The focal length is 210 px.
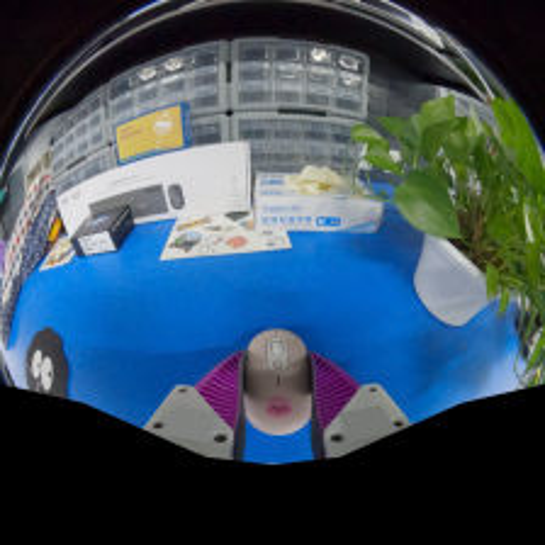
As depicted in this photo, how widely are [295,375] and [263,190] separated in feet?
0.931

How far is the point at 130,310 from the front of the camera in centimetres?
23.6

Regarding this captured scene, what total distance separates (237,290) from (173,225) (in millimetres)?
225

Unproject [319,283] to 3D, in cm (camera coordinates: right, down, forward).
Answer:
(6.1, 1.5, 27.5)

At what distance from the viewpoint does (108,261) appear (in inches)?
12.16

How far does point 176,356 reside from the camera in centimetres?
19.7

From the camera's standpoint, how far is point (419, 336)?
0.207 meters

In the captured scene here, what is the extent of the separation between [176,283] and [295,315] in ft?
0.546

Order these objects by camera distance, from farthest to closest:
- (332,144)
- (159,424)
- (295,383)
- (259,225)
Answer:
1. (332,144)
2. (259,225)
3. (295,383)
4. (159,424)

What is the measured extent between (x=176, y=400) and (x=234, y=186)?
0.363 m

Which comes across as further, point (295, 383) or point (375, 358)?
point (375, 358)

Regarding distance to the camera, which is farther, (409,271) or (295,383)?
(409,271)

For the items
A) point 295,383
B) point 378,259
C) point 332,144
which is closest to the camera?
point 295,383

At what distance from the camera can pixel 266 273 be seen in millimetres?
288

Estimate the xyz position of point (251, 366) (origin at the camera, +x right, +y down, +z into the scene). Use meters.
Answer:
(-0.014, 0.064, 0.135)

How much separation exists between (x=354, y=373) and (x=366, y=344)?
1.52 inches

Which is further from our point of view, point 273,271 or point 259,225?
point 259,225

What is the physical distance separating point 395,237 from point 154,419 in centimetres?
43.6

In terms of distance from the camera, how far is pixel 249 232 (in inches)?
14.14

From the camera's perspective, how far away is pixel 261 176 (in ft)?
1.212

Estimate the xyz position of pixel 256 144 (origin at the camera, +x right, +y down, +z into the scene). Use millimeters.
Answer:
(-33, -258, 378)

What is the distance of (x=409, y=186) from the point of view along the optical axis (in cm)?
15.3

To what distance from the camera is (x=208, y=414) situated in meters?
0.077
